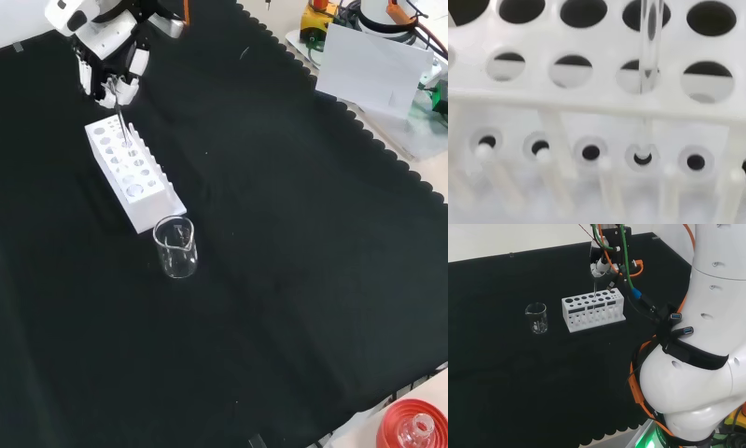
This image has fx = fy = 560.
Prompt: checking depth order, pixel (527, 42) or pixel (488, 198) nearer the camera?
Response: Pixel (527, 42)

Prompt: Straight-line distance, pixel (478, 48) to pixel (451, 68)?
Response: 1.4 cm

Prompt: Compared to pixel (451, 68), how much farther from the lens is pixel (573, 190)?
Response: 5.6 cm

